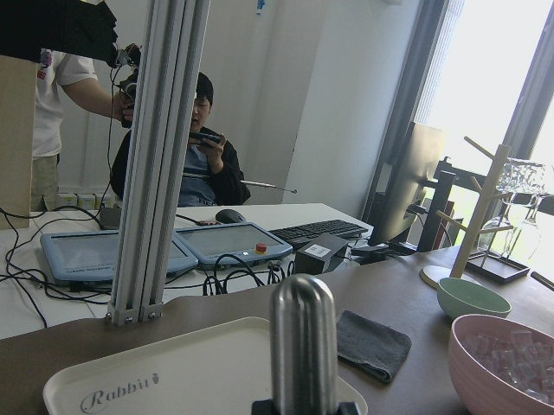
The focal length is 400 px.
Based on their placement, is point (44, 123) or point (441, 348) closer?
point (441, 348)

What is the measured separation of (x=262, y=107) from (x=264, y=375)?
2195mm

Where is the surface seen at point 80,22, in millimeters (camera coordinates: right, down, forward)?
(-450, -429, 918)

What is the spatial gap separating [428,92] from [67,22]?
2.630 meters

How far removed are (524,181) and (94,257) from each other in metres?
0.949

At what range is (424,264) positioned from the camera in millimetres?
1043

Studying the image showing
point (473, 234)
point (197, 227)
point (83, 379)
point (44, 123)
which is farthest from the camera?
point (44, 123)

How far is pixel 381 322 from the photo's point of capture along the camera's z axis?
0.700m

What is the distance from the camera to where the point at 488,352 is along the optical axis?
553mm

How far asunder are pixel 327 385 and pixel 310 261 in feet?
2.954

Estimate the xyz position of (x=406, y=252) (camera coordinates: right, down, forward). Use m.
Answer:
(0.447, 0.146, 1.394)

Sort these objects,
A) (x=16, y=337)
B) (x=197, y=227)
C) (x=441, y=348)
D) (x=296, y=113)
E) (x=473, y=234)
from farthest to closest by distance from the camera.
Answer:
(x=296, y=113)
(x=197, y=227)
(x=473, y=234)
(x=441, y=348)
(x=16, y=337)

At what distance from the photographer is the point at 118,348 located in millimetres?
490

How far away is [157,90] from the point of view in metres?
0.468

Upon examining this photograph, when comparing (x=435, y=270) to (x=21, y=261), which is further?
(x=435, y=270)

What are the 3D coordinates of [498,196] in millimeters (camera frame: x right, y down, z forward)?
(484, -29, 882)

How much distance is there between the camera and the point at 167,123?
48.4 cm

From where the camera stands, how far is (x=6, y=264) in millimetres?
811

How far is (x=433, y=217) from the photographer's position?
1.182 metres

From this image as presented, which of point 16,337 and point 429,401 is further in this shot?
point 429,401

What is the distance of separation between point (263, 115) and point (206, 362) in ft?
7.120

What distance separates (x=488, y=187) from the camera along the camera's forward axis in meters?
0.886

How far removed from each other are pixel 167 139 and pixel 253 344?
11.77 inches
